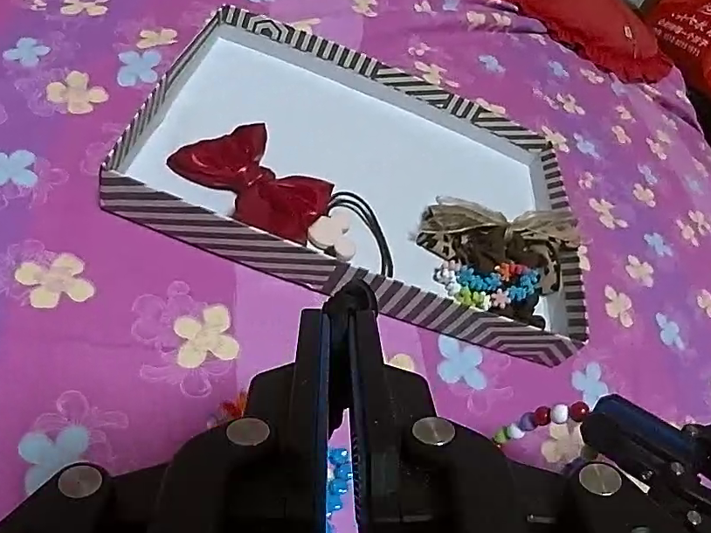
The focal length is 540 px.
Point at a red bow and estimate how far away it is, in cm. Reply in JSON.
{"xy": [284, 206], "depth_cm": 33.3}
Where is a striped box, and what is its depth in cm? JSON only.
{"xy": [123, 194], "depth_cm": 29.6}
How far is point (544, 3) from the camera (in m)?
0.838
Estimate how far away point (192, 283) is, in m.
0.302
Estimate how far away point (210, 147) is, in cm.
35.4
